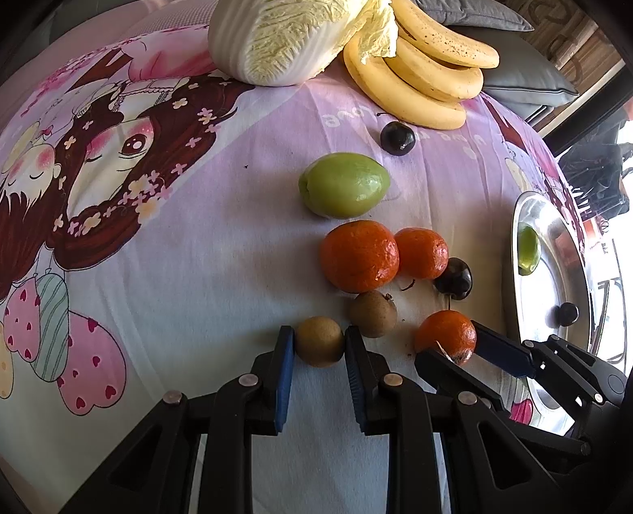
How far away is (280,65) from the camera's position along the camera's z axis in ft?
0.480

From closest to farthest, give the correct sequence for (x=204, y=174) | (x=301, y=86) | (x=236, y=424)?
(x=236, y=424) < (x=204, y=174) < (x=301, y=86)

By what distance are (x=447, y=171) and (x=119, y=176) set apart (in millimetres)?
260

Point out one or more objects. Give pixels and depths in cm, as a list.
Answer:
- pink cartoon cloth [114,194]: 12.2 cm
- small brown longan [319,341]: 10.9 cm

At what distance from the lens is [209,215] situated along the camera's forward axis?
0.132 metres

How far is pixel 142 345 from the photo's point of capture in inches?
4.00

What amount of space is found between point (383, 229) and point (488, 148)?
23.6 centimetres

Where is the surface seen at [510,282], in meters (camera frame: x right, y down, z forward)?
(0.149, 0.017, 0.148)

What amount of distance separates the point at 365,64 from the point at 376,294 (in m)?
0.186

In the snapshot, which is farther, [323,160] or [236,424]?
[323,160]

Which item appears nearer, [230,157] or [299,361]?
[299,361]

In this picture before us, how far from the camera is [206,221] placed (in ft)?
0.428

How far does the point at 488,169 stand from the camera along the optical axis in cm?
20.7

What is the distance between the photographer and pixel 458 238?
0.169 meters

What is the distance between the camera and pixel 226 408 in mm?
62

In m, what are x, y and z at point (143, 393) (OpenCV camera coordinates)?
(-0.092, 0.071, 0.093)

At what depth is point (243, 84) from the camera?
0.173m

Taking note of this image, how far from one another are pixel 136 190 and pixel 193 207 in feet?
0.154
